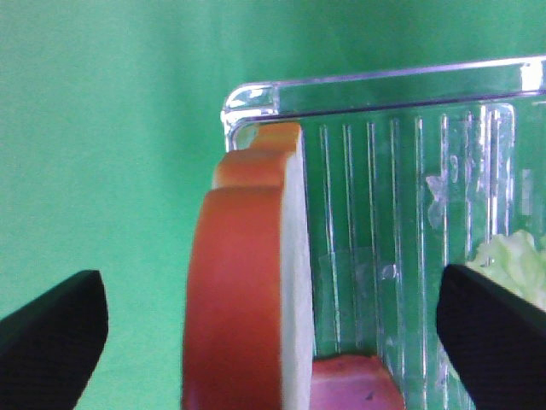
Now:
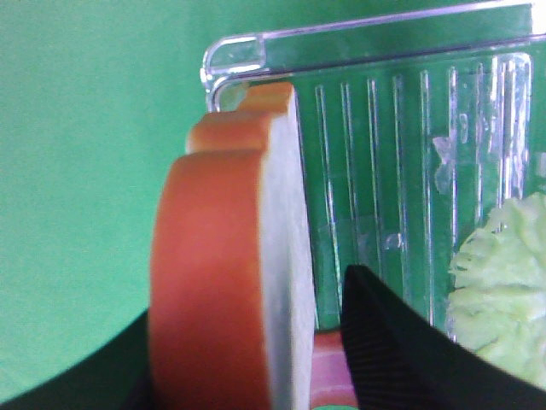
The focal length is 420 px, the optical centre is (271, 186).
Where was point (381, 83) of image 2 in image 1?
[380, 125]
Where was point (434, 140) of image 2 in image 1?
[427, 178]
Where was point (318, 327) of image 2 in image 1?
[316, 354]
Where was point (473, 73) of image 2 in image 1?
[462, 120]
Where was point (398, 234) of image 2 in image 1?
[394, 265]
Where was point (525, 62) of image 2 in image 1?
[510, 112]
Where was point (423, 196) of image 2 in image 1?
[417, 230]
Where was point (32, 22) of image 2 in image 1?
[62, 61]
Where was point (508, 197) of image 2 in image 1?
[495, 234]
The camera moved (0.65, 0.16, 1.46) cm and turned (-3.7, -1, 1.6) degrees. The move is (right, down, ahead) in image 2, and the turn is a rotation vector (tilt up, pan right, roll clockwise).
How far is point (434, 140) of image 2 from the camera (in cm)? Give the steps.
Match in image 1: (427, 178)
Lens distortion: small
Corrected for the turn = (427, 178) rotated by (3.7, 1, -1.6) degrees = (435, 146)
Shift in y = 146 − 140 = 6 px, too small to triangulate
Estimated depth ≈ 18.8 cm
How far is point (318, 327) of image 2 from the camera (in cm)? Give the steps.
Match in image 1: (316, 354)
Lens distortion: small
Corrected for the turn = (316, 354) rotated by (3.7, 1, -1.6) degrees = (327, 322)
Shift in x = 327 − 318 = 9 px, too small to triangulate
Estimated depth ≈ 21.9 cm
